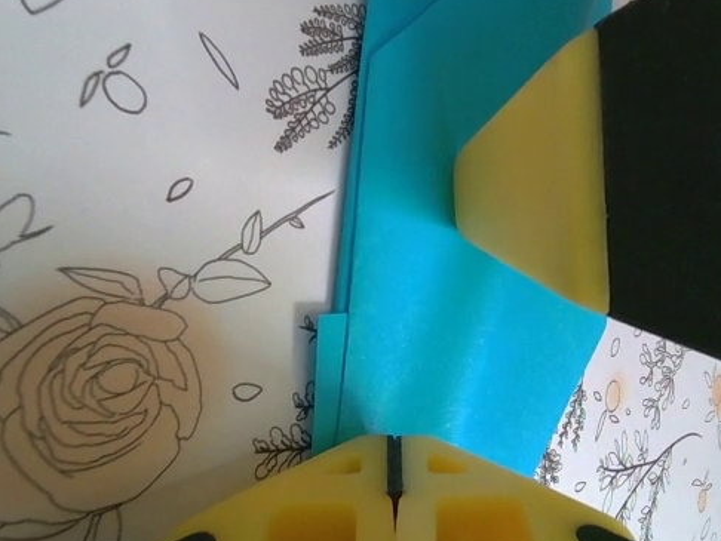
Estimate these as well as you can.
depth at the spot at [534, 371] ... 13 centimetres.
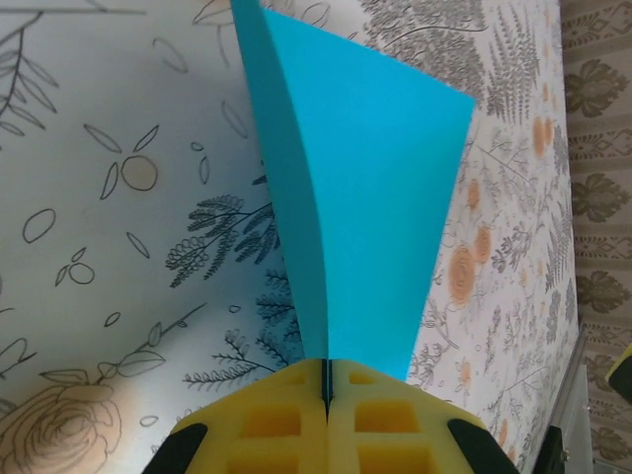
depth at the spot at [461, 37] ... 24 centimetres.
